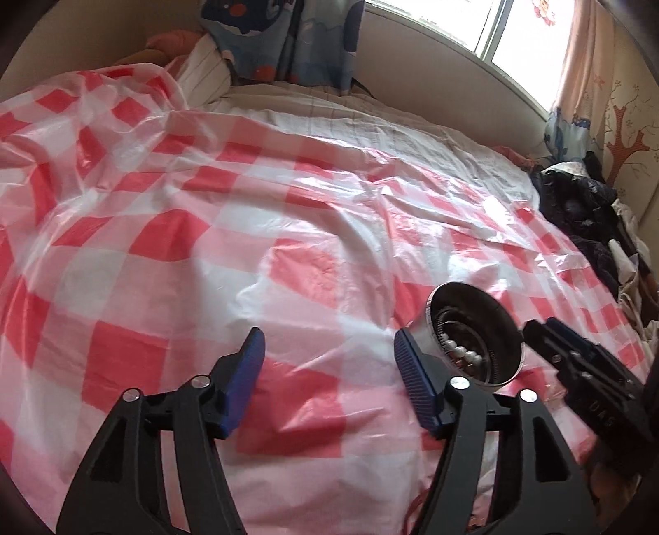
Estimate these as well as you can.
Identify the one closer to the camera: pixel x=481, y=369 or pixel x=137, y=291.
Pixel x=137, y=291
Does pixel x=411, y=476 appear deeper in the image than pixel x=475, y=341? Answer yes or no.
No
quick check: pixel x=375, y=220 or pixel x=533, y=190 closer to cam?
Pixel x=375, y=220
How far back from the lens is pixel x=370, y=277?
21.3 centimetres
